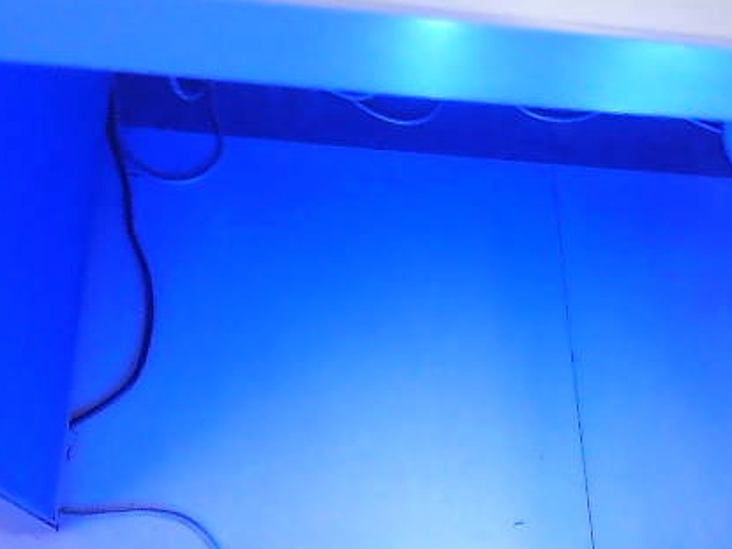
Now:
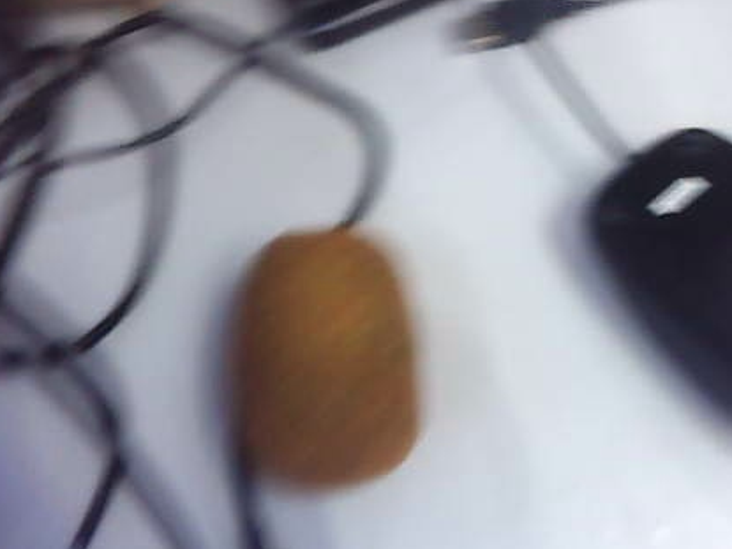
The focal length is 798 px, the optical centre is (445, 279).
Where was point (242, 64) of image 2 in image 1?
out of view
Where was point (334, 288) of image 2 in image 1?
out of view
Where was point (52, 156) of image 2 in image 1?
out of view
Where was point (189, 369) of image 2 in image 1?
out of view
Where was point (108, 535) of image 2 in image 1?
out of view
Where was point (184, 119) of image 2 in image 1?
out of view
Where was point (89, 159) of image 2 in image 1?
out of view
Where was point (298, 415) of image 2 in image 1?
out of view
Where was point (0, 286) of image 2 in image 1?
out of view
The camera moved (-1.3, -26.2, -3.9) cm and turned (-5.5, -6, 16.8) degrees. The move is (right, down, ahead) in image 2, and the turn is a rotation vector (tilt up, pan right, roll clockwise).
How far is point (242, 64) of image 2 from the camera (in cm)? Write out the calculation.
Same point in image 1: out of view, so can't triangulate
Estimated depth ≈ 28.3 cm
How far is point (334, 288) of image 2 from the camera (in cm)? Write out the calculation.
Same point in image 1: out of view, so can't triangulate
Estimated depth ≈ 20.0 cm
